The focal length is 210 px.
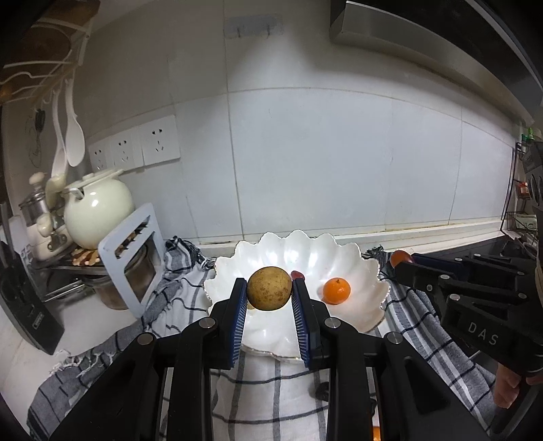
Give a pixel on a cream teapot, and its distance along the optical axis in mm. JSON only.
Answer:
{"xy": [98, 210], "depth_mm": 264}

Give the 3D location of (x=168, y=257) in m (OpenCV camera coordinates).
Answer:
(-0.213, 0.057, 0.402)

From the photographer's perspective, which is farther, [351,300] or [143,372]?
[351,300]

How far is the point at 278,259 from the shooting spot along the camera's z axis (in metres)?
0.413

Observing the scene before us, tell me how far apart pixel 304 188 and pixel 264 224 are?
0.114 m

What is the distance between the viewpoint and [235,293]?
0.335 feet

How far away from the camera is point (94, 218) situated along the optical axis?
0.260 meters

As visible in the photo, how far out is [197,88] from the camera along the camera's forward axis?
30.6 cm

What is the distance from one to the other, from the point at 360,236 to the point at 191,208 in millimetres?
379

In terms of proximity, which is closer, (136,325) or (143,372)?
(143,372)

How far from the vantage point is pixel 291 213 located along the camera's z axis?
0.432 meters

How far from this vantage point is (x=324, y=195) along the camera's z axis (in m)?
0.414

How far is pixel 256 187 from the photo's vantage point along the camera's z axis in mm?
404

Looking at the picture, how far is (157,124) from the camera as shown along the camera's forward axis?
0.329 m

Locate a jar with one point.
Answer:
[132,265]

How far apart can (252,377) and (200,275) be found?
252 mm

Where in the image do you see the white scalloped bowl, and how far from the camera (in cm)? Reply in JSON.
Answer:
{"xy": [360, 265], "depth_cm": 34.8}

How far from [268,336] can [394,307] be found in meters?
0.208

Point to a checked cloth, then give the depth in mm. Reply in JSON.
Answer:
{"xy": [265, 400], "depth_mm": 192}

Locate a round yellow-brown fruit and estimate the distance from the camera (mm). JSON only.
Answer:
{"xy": [269, 287], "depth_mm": 109}

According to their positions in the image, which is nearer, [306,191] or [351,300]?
[351,300]

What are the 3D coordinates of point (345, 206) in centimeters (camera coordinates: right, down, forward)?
(16.5, -5.2, 42.6)
